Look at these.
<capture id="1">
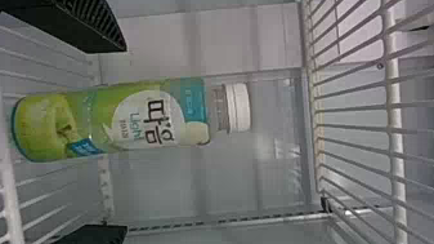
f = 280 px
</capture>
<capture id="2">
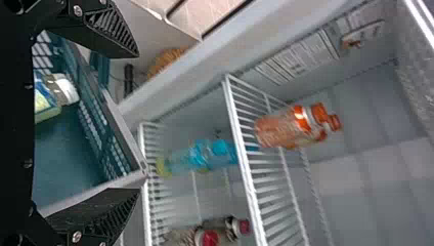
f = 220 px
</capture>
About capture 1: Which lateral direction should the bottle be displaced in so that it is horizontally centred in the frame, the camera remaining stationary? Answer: Right.
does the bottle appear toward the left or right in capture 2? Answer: Right.
